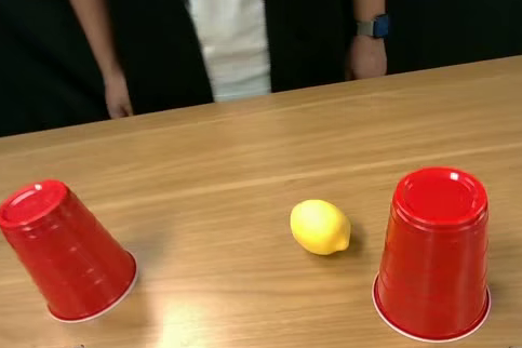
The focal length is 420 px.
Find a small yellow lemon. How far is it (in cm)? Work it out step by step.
Location: (320, 228)
Endpoints: (290, 227), (351, 227)
Apparent span = 351 - 290 = 61 px
Actual span ≈ 5.9 cm
Depth = focal length × actual span / apparent span = 420 × 5.9 / 61 = 40.6 cm
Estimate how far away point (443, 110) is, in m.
0.572
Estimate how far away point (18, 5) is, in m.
0.640
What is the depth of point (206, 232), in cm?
46.9
